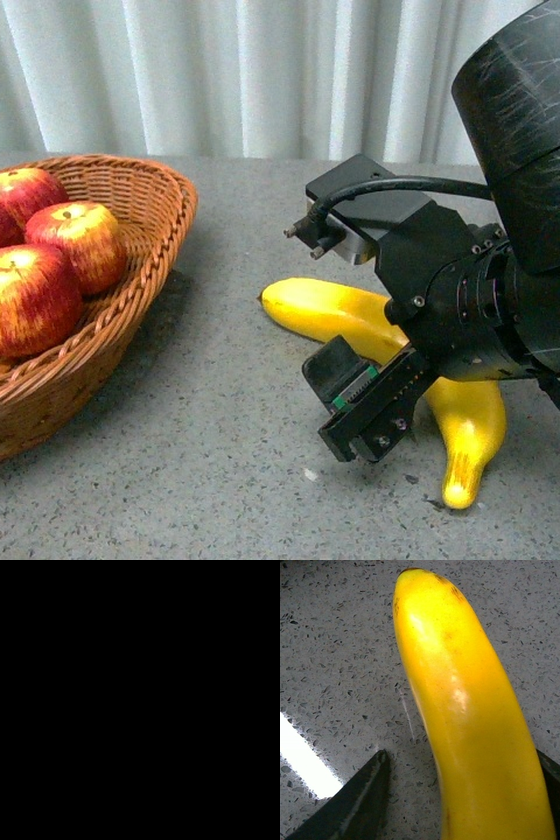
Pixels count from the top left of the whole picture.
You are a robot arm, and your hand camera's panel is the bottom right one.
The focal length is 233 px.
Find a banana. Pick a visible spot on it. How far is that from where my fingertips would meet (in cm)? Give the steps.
Where the fingertips would meet: pixel (446, 754), depth ≈ 10.0 cm
Banana: pixel (457, 676), depth ≈ 7.6 cm
Forward = object depth - fingertip depth = 7.6 - 10.0 = -2.4 cm
Right of the fingertips ≈ 0.2 cm
Down from the fingertips ≈ -3.1 cm
Straight-line distance = sqrt(forward^2 + right^2 + down^2) = sqrt((-2.4)^2 + 0.2^2 + (-3.1)^2) = 3.9 cm
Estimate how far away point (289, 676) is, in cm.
10.9
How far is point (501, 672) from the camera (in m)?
0.082
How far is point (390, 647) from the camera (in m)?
0.121
